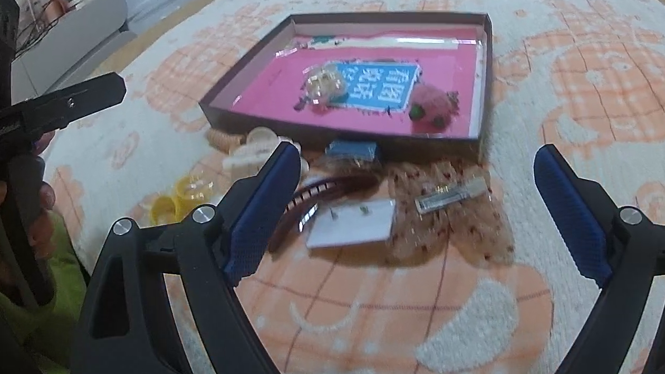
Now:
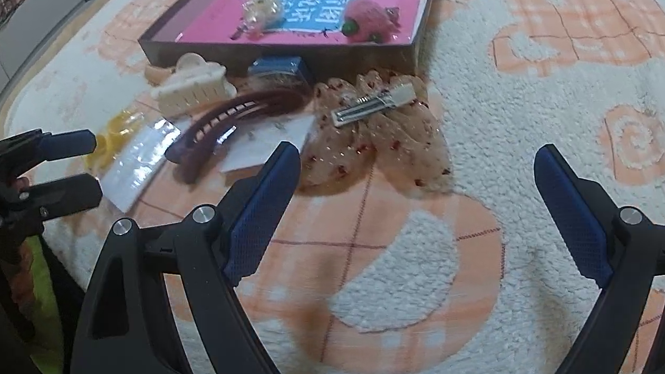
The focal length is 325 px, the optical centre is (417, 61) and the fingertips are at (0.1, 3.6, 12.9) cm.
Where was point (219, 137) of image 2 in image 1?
[304, 215]
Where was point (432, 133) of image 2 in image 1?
[498, 217]
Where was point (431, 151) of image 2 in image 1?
[498, 232]
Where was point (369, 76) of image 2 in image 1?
[442, 166]
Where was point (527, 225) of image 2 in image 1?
[571, 287]
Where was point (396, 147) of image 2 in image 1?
[471, 230]
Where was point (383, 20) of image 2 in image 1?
[446, 106]
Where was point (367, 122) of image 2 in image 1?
[447, 210]
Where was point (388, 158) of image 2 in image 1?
[461, 236]
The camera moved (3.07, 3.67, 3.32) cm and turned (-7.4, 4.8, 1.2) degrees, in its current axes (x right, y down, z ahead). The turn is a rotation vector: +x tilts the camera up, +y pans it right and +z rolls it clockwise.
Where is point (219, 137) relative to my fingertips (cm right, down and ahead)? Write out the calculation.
Same point in image 1: (304, 215)
Lens distortion: too large to triangulate
Depth by eye ≈ 18.1 cm
Right of the camera ≈ -13.0 cm
Down from the camera ≈ 5.0 cm
From the fingertips = (right, down, depth) - fingertips = (-13.0, 5.0, 18.1) - (0.1, 3.6, 12.9) = (-13.1, 1.4, 5.2) cm
Between the fingers? no
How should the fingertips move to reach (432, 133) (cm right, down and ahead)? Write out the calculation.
Same point in image 1: (498, 217)
Lens distortion: too large to triangulate
Depth by eye ≈ 16.5 cm
Right of the camera = (x - centre x) * depth / focal length = (432 - 417) * 16.5 / 325 = 0.8 cm
Down from the camera = (y - centre y) * depth / focal length = (133 - 61) * 16.5 / 325 = 3.7 cm
From the fingertips = (right, down, depth) - fingertips = (0.8, 3.7, 16.5) - (0.1, 3.6, 12.9) = (0.7, 0.1, 3.6) cm
Between the fingers? no
